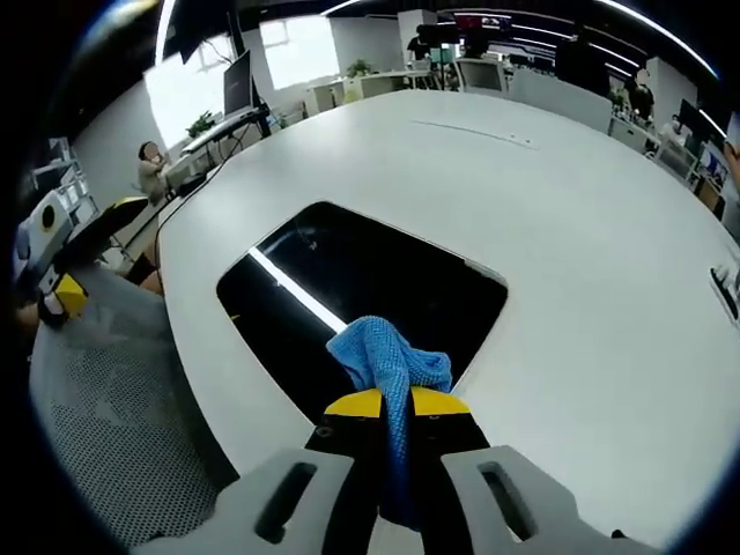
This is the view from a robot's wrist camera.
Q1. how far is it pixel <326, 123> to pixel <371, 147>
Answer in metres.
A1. Approximately 0.341 metres

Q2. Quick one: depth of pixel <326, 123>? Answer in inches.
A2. Approximately 23.1 inches

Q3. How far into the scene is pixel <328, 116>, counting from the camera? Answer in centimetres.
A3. Approximately 66.5 centimetres

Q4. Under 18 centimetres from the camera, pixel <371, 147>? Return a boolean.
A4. False

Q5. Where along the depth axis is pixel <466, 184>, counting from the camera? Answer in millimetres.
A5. Approximately 260 millimetres

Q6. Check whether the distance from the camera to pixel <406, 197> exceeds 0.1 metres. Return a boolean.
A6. True

